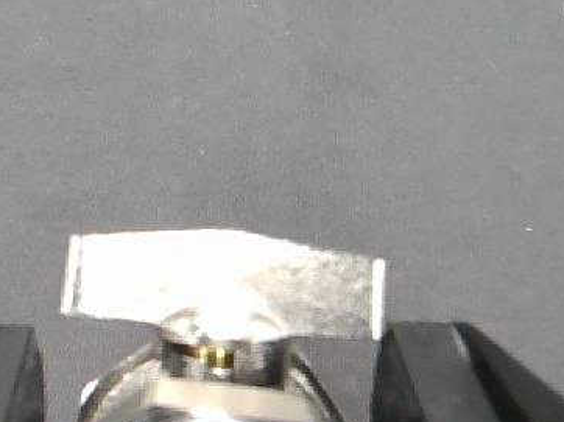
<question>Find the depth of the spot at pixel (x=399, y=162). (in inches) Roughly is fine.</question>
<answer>Depth: 24 inches.</answer>
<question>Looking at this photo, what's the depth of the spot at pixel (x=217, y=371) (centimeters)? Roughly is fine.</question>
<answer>The depth is 12 centimeters.</answer>
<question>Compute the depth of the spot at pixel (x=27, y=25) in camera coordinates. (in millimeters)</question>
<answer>Somewhere near 643 millimeters.</answer>
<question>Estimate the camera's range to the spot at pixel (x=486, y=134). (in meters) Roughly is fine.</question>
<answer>Approximately 0.63 meters.</answer>
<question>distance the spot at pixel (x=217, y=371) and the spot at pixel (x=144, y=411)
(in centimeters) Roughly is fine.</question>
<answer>They're about 2 centimeters apart.</answer>
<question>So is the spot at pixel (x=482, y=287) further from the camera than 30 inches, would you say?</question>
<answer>No</answer>
